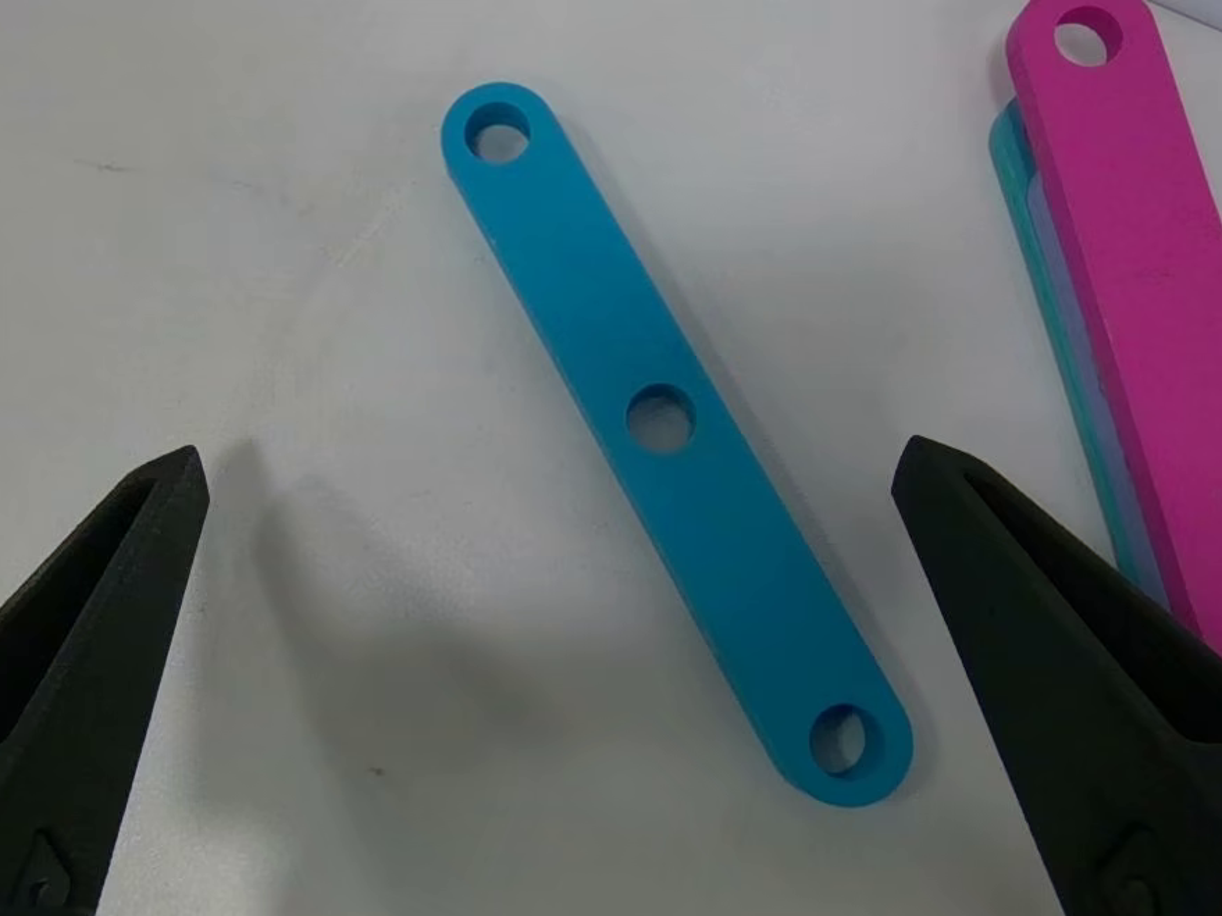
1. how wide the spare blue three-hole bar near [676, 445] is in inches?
0.7 inches
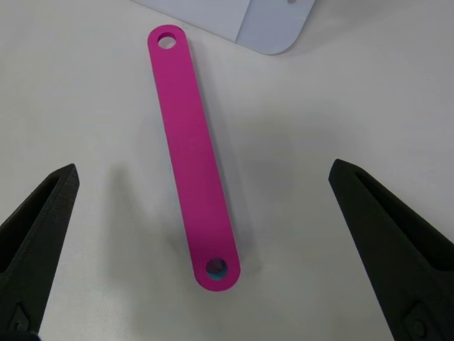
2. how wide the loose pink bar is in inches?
0.8 inches
